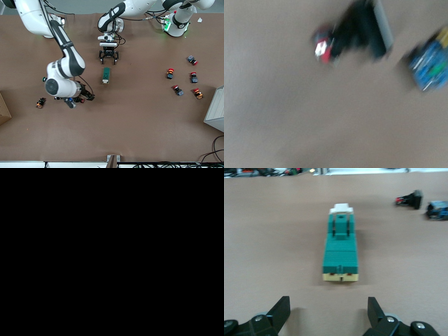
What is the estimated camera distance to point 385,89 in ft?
0.833

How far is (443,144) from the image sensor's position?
0.285m

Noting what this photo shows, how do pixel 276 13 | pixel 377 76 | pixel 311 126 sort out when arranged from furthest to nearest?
1. pixel 311 126
2. pixel 377 76
3. pixel 276 13

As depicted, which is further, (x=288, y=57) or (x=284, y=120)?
(x=284, y=120)

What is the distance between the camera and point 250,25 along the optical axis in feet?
0.731

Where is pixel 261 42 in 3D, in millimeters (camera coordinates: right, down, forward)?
(-70, -39, 229)

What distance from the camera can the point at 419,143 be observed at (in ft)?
0.931

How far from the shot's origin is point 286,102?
256 millimetres

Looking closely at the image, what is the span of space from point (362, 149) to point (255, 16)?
0.605 feet

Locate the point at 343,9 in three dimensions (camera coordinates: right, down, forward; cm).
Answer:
(0.6, -6.5, 22.0)

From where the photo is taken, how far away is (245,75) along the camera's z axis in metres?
0.242

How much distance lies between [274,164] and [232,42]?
154 mm

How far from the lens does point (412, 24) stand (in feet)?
0.750

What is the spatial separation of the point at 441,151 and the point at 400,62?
0.415 ft

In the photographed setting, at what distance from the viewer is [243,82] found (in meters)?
0.245

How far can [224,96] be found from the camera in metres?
0.251

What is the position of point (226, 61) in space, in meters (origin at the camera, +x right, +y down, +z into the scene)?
(-0.108, -0.022, 0.236)

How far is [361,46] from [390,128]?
0.109 m

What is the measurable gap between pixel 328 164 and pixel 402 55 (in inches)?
6.05

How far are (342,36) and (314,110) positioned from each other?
9.0 centimetres

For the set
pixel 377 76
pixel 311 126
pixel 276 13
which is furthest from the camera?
pixel 311 126

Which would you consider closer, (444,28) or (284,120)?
(444,28)

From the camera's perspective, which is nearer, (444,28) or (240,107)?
(444,28)
